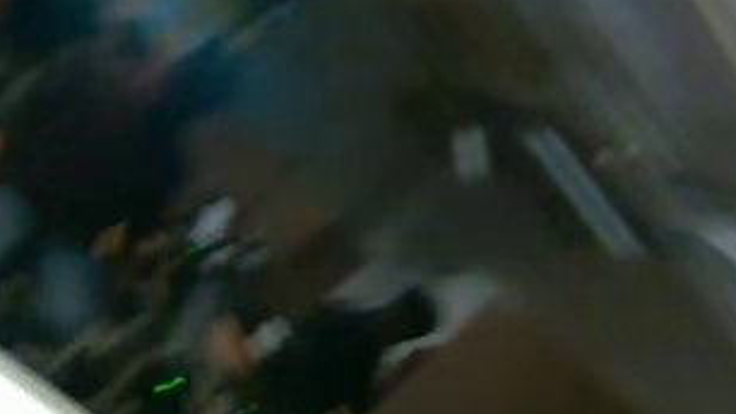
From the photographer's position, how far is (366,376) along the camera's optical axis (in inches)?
115.07

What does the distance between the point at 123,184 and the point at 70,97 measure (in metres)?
0.38

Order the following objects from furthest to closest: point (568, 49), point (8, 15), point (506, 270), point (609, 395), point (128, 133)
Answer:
point (506, 270), point (568, 49), point (128, 133), point (8, 15), point (609, 395)

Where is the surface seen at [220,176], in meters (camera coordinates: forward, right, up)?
(3.236, -0.625, 0.126)

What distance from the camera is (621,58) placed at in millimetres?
3163

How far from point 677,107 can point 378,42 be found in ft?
4.31

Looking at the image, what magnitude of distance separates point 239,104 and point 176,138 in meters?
0.44

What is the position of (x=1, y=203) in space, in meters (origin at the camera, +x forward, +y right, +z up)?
(2.571, -1.282, 0.015)

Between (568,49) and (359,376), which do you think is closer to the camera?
(359,376)

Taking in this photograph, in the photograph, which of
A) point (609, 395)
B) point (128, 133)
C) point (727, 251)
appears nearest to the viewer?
point (609, 395)

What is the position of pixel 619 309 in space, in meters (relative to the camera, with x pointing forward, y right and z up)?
(3.778, 1.118, -0.470)

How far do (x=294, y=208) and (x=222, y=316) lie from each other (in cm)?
75.0

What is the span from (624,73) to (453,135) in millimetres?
990

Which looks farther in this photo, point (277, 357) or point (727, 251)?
point (727, 251)

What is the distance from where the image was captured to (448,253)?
154.07 inches

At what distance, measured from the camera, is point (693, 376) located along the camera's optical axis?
3660mm

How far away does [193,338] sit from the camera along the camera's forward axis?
2.92 meters

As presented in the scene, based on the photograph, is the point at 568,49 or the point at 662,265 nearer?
the point at 568,49

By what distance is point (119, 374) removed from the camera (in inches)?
107.41

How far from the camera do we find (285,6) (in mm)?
3515

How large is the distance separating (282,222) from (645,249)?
169.9cm

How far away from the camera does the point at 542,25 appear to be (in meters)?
3.25

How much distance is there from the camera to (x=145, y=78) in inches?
118.33
